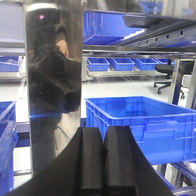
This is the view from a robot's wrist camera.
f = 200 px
please estimate depth for the blue bin near <148, 127>
[centimetres] Roughly is fine.
=> 60 cm
What's the depth of point <190, 114> in this frame? [centimetres] Roughly is fine.
=> 63 cm
From the camera, how far is point <50, 172>? [centimetres] Roughly is fine.
=> 8 cm
the depth at point <134, 106>? [centimetres] Roughly is fine.
=> 100 cm
